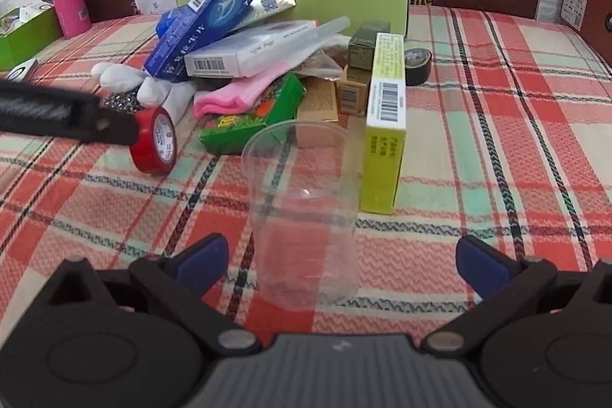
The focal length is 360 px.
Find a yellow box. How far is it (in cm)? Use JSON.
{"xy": [386, 111], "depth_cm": 18.2}
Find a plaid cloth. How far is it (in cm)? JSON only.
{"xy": [537, 150], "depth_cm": 25.6}
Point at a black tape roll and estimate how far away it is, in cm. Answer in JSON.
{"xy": [417, 59], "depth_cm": 32.7}
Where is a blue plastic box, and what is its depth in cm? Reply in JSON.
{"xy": [221, 3], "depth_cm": 26.4}
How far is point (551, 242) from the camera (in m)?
0.190
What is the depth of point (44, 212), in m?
0.204
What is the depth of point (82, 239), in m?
0.189
